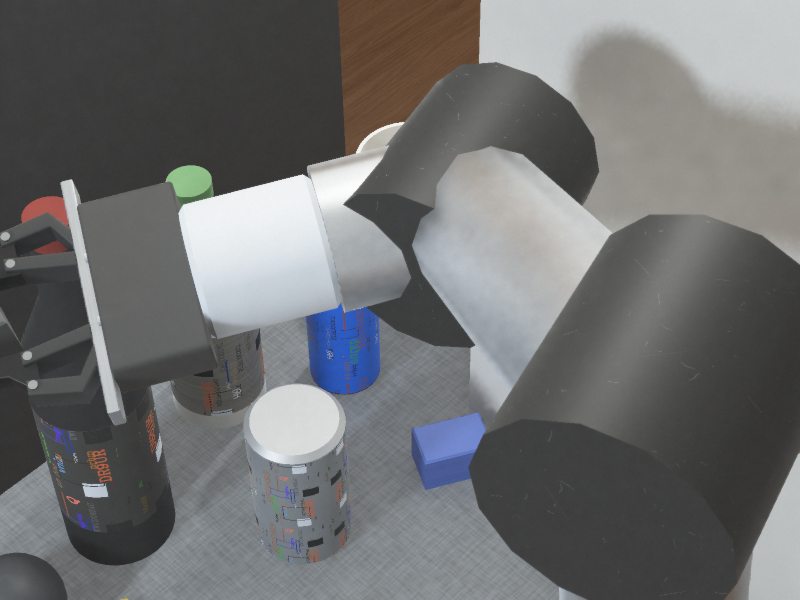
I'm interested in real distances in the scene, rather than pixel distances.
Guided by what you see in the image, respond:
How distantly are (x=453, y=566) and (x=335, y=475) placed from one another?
0.119 meters

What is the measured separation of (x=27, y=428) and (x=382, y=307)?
1.031 meters

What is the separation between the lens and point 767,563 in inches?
41.79

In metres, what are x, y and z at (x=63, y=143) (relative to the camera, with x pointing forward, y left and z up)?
(1.560, 0.318, 0.148)

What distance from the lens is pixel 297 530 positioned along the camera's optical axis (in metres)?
1.095

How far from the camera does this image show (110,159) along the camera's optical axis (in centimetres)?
162.2

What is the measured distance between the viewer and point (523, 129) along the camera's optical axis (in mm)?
774

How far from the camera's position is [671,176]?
0.912 m

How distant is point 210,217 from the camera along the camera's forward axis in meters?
0.768

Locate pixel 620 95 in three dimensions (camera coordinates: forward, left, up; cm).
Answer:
(90.3, -12.1, 11.2)

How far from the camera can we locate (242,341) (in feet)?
3.787

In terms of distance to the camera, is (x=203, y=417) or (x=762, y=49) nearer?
(x=762, y=49)

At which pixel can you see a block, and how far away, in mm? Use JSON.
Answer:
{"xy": [446, 449], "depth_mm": 1153}

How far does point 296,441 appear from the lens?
1.048 meters

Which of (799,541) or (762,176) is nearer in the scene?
(762,176)

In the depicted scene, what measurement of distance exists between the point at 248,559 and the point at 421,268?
434mm

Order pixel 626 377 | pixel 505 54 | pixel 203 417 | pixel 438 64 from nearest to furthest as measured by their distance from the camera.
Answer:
pixel 626 377
pixel 505 54
pixel 203 417
pixel 438 64

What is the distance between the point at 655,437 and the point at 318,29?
1310 mm
